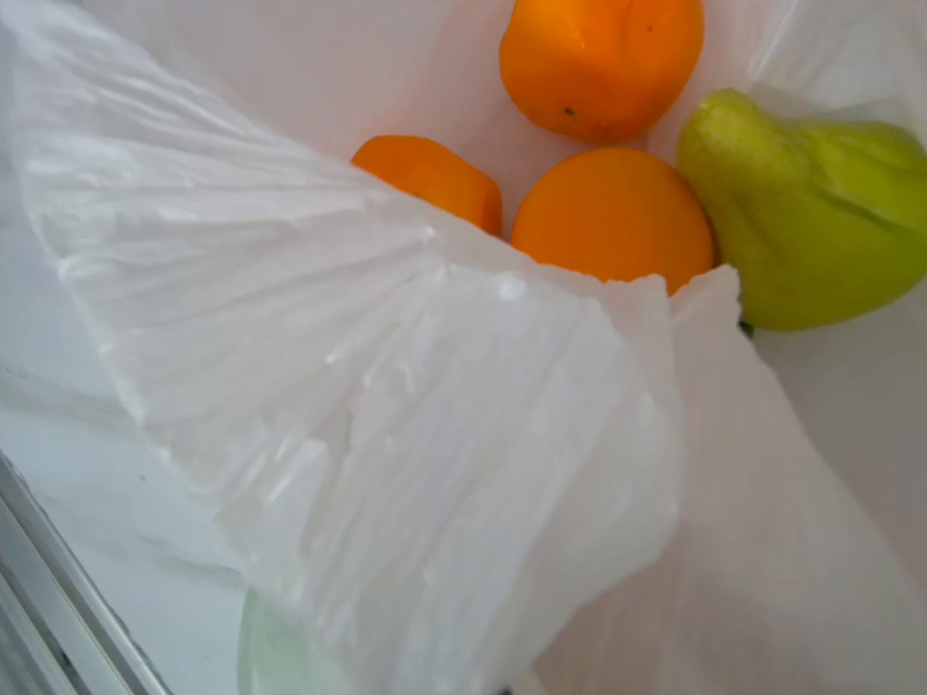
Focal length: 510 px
Quick sanity check: is the orange located at (605,30) closer than 8.7cm to the end effector tips? True or false? Answer: false
what's the in-plane offset to the green fruit from the tool tip's line
Reply in plain English. Answer: Getting the TCP in line with the green fruit takes 11.7cm to the right and 4.4cm up.
Tell me the along-axis distance from the gripper's tips to the green fruit. Reply in plain English. Answer: Only counting the approach direction, the green fruit is forward of the fingertip plane by 8.6cm.
